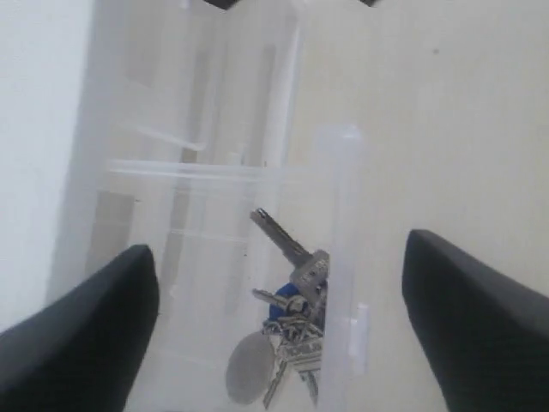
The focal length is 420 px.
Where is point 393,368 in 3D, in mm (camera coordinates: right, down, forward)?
(93, 140, 328)

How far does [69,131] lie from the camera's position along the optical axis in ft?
0.658

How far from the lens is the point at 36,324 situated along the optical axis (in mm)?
84

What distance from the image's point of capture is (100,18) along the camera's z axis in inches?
8.23

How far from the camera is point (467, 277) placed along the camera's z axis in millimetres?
92

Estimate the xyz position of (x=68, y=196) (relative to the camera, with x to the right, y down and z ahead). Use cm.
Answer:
(-9.5, 0.4, 19.7)

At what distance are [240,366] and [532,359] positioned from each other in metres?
0.195

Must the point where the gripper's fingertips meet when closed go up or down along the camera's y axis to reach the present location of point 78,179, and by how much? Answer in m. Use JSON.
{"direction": "up", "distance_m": 0.035}

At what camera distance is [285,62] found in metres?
0.421

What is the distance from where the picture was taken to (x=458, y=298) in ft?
0.294

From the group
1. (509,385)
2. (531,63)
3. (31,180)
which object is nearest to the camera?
(509,385)

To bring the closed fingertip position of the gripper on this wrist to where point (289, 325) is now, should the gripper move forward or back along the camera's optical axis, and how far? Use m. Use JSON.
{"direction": "forward", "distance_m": 0.099}

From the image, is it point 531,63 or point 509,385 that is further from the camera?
point 531,63

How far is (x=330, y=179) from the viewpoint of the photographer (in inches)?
15.00

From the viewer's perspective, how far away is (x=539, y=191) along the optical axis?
0.305 metres

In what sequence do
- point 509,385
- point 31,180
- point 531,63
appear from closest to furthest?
1. point 509,385
2. point 31,180
3. point 531,63

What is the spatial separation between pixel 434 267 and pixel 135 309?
78 mm

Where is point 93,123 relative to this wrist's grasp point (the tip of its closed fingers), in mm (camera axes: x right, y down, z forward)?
(-88, -62, 84)

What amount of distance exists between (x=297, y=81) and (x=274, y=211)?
13.0cm

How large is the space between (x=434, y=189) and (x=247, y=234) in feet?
0.558

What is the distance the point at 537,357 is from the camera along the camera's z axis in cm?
6.3

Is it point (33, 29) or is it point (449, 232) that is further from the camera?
point (449, 232)

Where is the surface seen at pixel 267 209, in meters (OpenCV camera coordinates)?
(-0.005, 0.022, 0.405)

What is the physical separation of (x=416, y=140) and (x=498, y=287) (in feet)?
0.922

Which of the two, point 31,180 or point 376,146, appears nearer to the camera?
point 31,180

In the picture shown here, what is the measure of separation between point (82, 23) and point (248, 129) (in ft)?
0.708

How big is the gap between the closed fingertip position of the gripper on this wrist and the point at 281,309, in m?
0.112
